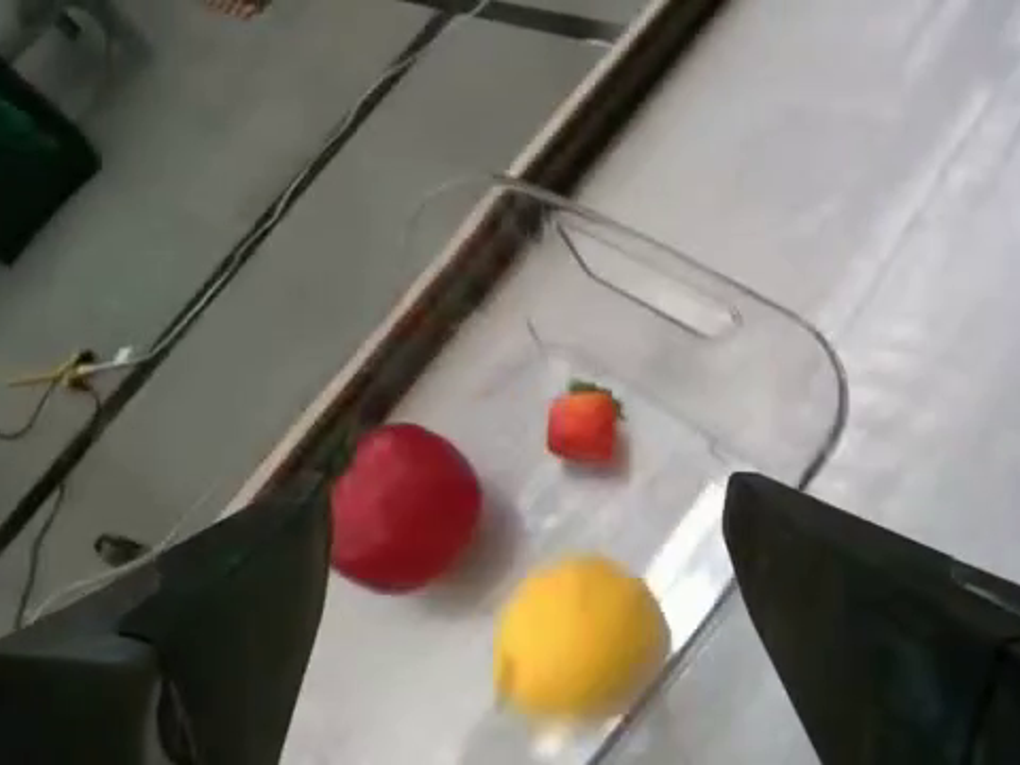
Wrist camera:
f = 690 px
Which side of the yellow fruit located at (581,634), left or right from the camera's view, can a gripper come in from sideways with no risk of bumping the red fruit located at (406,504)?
right
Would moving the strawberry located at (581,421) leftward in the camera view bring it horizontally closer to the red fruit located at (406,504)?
yes
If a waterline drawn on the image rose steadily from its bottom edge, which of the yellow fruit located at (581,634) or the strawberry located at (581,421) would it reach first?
the yellow fruit
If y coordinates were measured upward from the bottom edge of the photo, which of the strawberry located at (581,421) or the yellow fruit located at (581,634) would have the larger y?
the strawberry
